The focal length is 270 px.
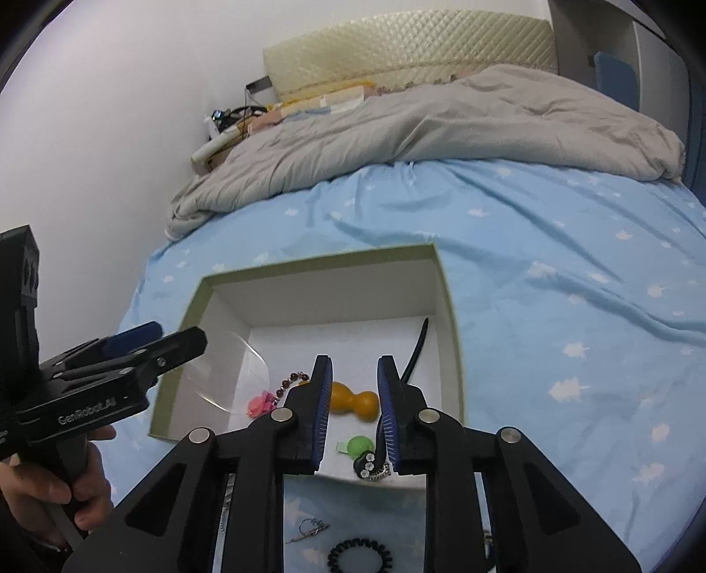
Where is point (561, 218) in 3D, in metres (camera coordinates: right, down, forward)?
(0.333, -0.121, 0.320)

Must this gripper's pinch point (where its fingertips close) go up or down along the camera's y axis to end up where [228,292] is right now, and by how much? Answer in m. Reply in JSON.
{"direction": "up", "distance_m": 0.040}

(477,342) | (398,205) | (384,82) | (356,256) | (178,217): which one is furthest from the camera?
(384,82)

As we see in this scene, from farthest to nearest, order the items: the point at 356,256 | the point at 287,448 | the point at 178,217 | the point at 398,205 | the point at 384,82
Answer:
the point at 384,82 > the point at 178,217 > the point at 398,205 > the point at 356,256 > the point at 287,448

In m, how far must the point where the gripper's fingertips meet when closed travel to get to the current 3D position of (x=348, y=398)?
0.13

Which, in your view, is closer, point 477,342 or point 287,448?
point 287,448

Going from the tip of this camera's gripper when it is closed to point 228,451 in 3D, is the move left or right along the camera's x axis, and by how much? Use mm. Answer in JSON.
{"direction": "left", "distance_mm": 37}

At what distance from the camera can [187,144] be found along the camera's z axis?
46.05 inches

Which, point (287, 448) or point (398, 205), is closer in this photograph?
point (287, 448)

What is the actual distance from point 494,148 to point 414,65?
1158 millimetres

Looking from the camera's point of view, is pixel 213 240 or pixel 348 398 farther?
pixel 213 240

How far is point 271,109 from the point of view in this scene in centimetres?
128.7

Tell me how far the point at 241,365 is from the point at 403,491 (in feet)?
0.78

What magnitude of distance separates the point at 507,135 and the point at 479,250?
1.087 feet

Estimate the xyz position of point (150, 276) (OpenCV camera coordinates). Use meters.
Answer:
(-0.522, -0.048, 0.567)

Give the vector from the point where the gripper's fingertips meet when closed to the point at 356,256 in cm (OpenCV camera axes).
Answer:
(0.4, -7.0, 10.3)

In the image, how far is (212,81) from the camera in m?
1.22

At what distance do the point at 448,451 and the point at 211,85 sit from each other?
2115mm

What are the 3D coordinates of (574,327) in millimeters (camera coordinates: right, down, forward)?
(250, 37, 225)

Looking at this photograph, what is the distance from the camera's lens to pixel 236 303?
0.30m

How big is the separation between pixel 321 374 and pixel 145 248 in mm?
1298

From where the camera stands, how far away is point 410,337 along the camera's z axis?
283 mm

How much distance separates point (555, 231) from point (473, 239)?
5.42 inches

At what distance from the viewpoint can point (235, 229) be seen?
55.5 centimetres

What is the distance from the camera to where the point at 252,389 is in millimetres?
292

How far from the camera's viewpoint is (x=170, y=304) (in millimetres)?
457

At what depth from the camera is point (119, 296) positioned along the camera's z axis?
0.83 meters
